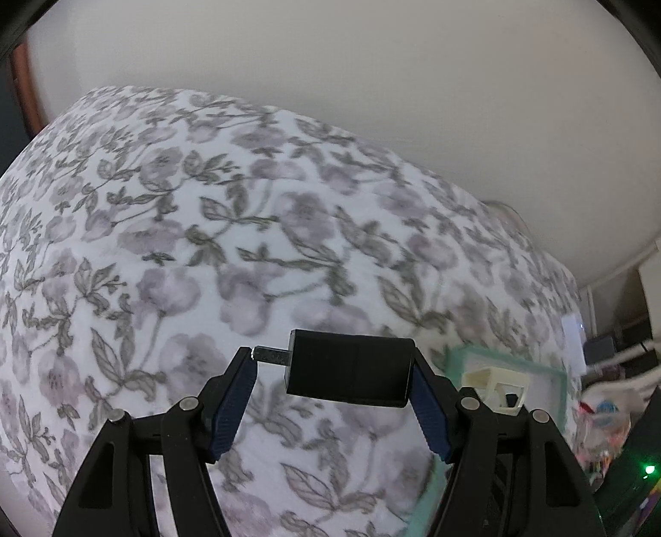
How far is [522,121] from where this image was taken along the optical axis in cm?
27.1

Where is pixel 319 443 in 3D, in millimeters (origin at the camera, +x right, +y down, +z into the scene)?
(-9, 145, 184)

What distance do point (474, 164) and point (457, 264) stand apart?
196mm

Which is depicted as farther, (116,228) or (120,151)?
(120,151)

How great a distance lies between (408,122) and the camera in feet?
1.16

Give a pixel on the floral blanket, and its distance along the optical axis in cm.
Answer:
[199, 247], 23.3 cm

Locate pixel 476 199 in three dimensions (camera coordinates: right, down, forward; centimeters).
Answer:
(24.2, -11.8, 38.2)

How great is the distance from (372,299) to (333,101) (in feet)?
1.05

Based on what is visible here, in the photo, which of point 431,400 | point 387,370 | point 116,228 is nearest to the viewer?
point 431,400

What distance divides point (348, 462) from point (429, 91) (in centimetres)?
46.1

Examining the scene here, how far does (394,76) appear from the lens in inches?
11.86

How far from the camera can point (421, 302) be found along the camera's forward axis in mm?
267

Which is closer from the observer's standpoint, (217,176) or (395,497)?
(395,497)

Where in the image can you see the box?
[559,382]

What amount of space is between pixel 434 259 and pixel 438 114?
0.23m

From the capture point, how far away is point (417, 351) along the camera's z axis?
103mm

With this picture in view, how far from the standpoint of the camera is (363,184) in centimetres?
32.4

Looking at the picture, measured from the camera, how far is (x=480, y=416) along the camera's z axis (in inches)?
2.32

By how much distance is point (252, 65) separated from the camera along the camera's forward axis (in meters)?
0.33
